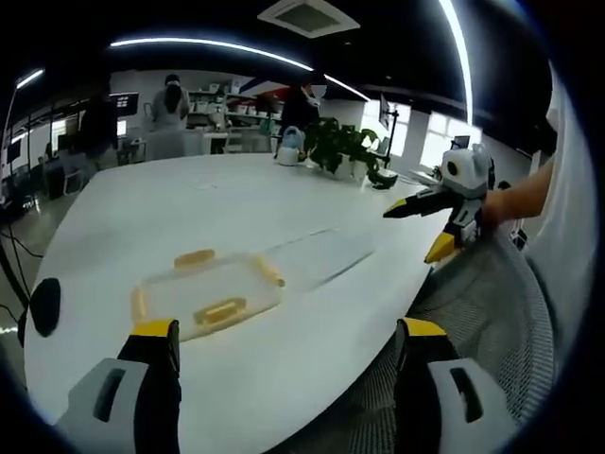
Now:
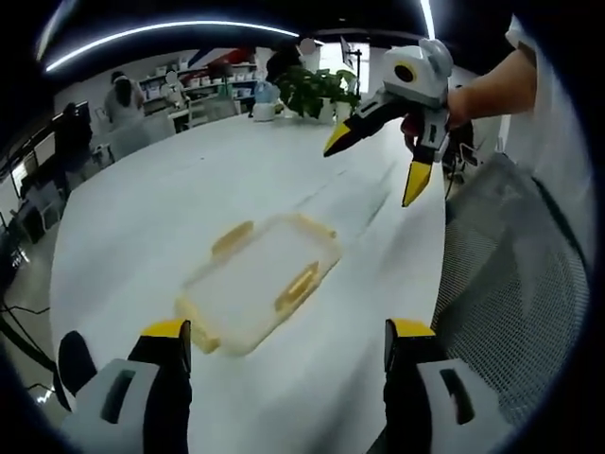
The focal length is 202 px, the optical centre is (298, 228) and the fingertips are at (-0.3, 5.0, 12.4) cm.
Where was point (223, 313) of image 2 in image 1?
[161, 311]
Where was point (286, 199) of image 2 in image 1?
[265, 240]
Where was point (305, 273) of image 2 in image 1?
[227, 304]
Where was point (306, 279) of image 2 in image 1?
[227, 309]
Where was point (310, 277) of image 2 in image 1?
[233, 309]
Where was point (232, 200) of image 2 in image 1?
[220, 227]
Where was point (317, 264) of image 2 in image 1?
[244, 301]
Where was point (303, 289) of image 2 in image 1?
[224, 317]
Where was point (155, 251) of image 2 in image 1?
[139, 248]
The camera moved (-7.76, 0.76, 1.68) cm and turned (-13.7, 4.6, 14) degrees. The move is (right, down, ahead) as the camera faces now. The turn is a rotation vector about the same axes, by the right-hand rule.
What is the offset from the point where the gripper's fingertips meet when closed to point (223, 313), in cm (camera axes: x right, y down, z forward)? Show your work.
Match in image 1: (161, 311)
Lens distortion: too large to triangulate
Depth ≈ 17.7 cm
Right of the camera ≈ -7.5 cm
Down from the camera ≈ 8.4 cm
Offset = (right, down, depth) − fingertips = (-7.5, 8.4, 17.7) − (-0.3, 5.0, 12.4) = (-7.2, 3.4, 5.3) cm
Between the fingers? no
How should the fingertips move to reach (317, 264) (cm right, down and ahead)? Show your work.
Match in image 1: (244, 301)
Lens distortion: small
With the camera's turn undone = (244, 301) rotated by (13.7, -4.6, -14) degrees = (243, 263)
Disparity in x = 243 − 317 = -74 px
Pixels from centre = 243 − 298 = -55 px
Depth = (focal length × move right − pixels from centre × move ahead) ÷ disparity = (202 × (-7.76) − (-55) × 1.68) ÷ (-74) = (-1567.52 − (-92.4)) ÷ (-74) = -1475.12 ÷ (-74) = 19.9 cm
Right of the camera = (x − centre x) × depth ÷ focal length = (317 − 298) × 19.9 ÷ 202 = 1.9 cm
Down from the camera = (y − centre y) × depth ÷ focal length = (264 − 228) × 19.9 ÷ 202 = 3.5 cm
Offset = (right, down, depth) − fingertips = (1.9, 3.5, 19.9) − (-0.3, 5.0, 12.4) = (2.2, -1.5, 7.5) cm
Between the fingers? no
